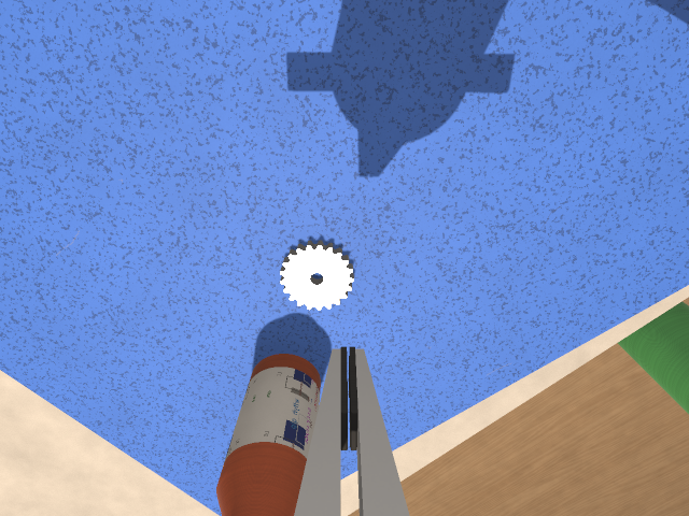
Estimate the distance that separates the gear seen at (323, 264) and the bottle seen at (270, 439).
0.108 m
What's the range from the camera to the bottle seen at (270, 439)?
0.231 m
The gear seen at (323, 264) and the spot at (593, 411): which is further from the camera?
the spot at (593, 411)
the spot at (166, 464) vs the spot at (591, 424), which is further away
the spot at (591, 424)
